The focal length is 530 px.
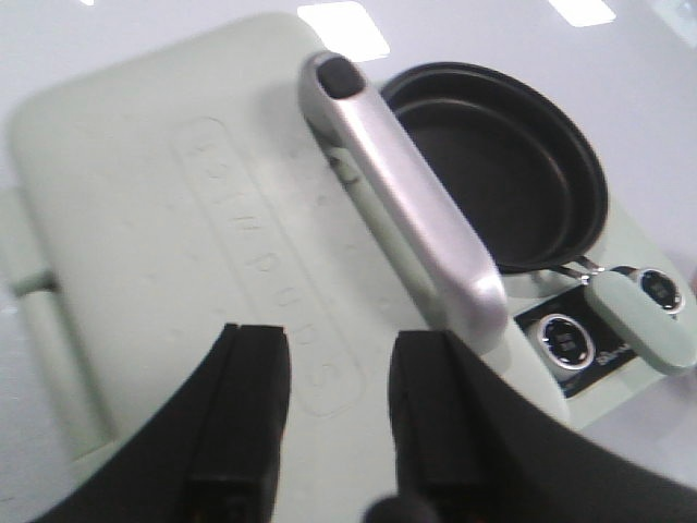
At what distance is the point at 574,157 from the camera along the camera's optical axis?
384 millimetres

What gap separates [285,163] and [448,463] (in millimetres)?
193

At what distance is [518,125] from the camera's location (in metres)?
0.402

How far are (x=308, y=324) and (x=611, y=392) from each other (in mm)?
193

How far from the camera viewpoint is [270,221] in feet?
0.789

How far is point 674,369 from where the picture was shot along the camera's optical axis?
0.278m

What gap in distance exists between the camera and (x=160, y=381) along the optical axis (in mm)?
211

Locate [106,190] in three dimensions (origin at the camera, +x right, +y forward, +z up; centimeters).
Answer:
(-11.1, 24.6, 2.2)

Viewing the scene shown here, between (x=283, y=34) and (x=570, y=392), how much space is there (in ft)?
0.824

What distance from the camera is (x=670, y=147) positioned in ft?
1.759

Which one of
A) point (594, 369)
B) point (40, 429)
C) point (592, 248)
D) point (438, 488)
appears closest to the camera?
point (438, 488)

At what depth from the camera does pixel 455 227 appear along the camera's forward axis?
0.659 ft

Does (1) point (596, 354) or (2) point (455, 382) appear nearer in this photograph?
(2) point (455, 382)

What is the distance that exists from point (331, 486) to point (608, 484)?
0.149 meters

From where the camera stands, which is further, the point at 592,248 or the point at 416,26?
the point at 416,26

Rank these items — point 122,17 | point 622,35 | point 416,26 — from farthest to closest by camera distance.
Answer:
point 622,35
point 416,26
point 122,17

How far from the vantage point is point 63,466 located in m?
0.278

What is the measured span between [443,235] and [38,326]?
18.2cm

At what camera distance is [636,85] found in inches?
22.83

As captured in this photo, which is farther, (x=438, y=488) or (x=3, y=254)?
(x=3, y=254)

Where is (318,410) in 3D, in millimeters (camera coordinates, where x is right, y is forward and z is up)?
(-12, 207, -67)

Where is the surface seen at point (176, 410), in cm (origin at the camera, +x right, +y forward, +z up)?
(-2.7, 8.3, -2.7)
